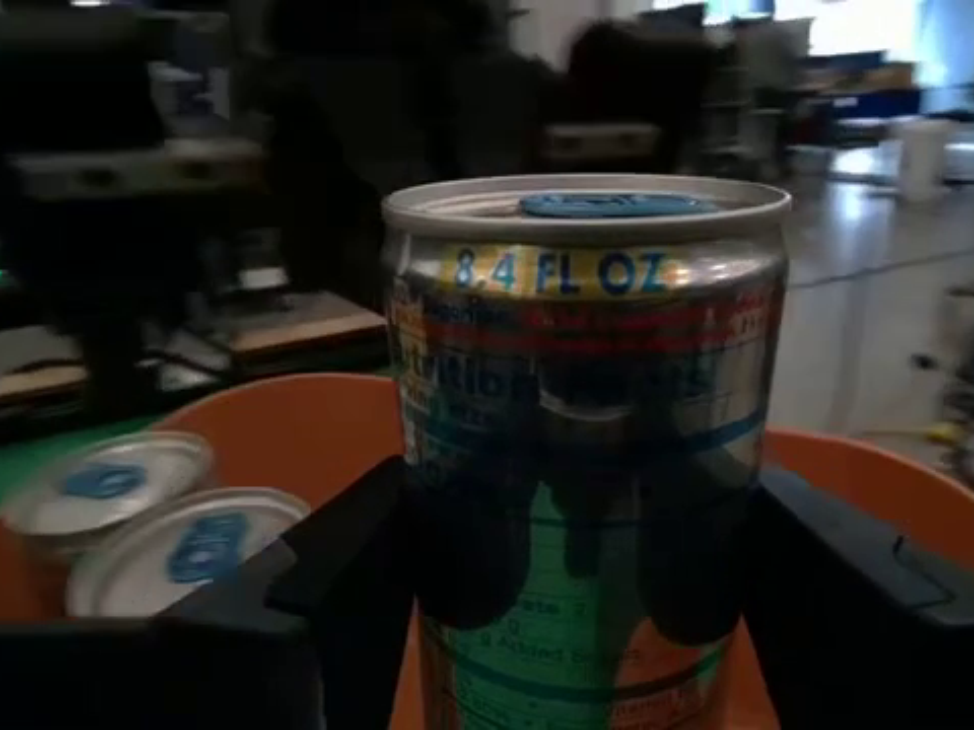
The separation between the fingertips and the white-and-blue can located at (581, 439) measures 39 mm.
